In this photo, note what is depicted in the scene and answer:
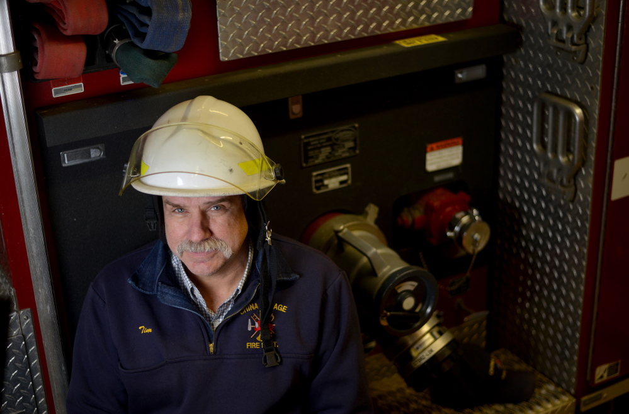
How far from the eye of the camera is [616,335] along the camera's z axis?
10.3 ft

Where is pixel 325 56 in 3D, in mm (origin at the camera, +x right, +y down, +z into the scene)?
(41, -549, 2662)

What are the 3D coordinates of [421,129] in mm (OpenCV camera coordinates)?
(442, -321, 3020)

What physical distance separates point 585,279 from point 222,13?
1.76 m

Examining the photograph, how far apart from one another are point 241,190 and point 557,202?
143 cm

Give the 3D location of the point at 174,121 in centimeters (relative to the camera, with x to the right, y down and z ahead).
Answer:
(-43, -26, 226)

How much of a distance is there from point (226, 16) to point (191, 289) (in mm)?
919

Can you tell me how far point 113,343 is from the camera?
2.34m

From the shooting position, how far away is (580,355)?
309cm

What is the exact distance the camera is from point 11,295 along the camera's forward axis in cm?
244

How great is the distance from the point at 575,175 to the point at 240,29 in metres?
1.41

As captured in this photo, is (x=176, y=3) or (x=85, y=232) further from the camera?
(x=85, y=232)

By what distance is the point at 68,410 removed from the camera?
2.40m

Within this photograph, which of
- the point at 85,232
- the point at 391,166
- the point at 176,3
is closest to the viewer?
the point at 176,3

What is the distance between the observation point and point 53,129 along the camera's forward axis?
223 cm

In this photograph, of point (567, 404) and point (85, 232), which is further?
point (567, 404)

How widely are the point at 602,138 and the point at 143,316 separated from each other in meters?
1.78

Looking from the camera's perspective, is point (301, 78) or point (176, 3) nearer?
point (176, 3)

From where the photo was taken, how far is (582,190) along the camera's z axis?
9.33 feet

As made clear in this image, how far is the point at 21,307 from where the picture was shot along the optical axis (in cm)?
246

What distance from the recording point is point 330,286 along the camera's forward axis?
244cm

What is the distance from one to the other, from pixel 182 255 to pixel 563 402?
1.81 m

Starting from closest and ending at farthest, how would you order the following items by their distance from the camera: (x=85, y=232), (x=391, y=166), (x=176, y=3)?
(x=176, y=3) → (x=85, y=232) → (x=391, y=166)
